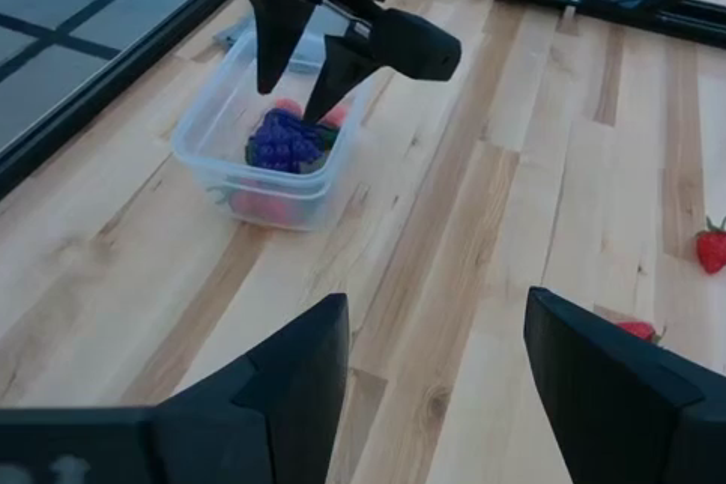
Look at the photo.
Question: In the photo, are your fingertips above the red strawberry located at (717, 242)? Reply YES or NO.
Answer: NO

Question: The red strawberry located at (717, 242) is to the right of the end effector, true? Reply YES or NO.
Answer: YES

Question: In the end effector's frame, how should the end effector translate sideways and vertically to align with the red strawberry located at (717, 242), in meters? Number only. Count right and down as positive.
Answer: (0.26, 0.09)

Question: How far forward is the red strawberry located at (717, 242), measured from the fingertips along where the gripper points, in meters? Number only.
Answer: 0.28

